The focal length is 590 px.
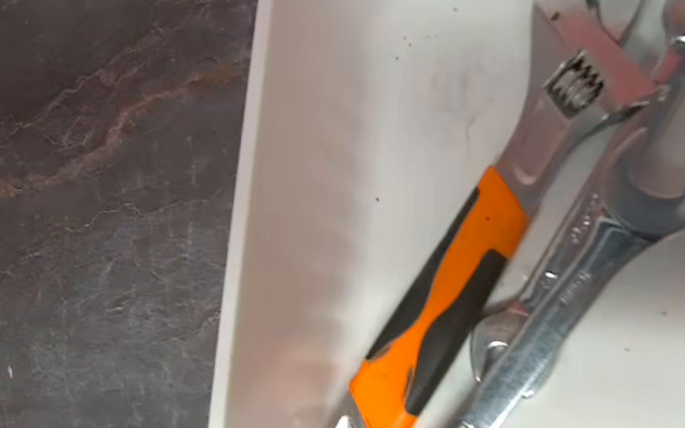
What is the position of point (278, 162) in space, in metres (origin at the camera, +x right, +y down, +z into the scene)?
(-0.020, -0.015, 0.202)

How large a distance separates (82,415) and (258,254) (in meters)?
0.159

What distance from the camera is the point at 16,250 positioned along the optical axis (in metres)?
0.329

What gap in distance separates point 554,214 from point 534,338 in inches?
1.70

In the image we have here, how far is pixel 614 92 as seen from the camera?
19.8cm

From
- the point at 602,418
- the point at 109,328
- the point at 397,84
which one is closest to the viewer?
the point at 602,418

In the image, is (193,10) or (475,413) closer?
(475,413)

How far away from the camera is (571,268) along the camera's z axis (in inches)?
7.74

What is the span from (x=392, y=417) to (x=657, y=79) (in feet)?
0.468

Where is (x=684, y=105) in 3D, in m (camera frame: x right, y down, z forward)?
(0.116, -0.034, 0.195)

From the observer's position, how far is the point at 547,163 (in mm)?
206

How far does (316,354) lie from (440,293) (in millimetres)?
52

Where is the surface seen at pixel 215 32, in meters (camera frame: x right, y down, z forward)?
(-0.058, -0.078, 0.298)

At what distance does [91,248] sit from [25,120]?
8.5 cm

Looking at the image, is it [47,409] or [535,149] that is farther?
[47,409]

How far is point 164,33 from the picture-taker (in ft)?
1.023

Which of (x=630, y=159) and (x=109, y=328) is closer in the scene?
(x=630, y=159)

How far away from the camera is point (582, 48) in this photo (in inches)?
8.09

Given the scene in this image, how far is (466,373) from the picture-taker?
21.0cm

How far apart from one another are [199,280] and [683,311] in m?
0.200

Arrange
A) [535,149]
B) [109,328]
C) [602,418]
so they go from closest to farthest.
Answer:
[602,418], [535,149], [109,328]

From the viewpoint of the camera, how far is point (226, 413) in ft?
0.585

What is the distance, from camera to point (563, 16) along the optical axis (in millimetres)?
211
